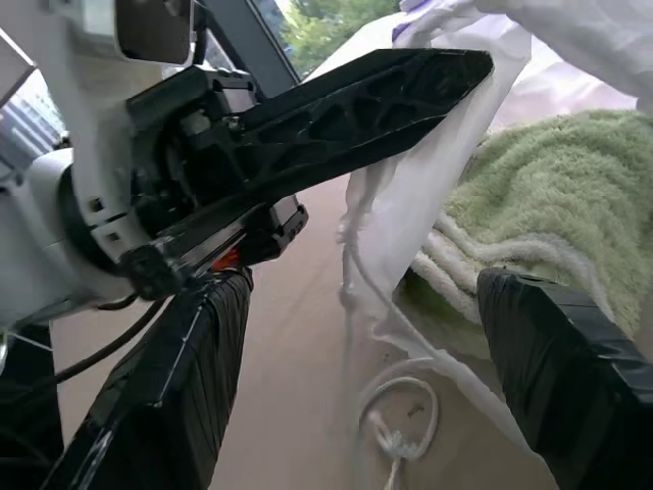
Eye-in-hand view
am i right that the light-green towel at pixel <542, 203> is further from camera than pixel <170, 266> Yes.
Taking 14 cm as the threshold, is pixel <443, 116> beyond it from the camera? No.
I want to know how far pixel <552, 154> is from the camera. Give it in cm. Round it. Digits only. 16
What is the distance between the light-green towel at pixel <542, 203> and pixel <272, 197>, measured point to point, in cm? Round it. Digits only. 10
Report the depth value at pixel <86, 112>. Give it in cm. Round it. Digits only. 11
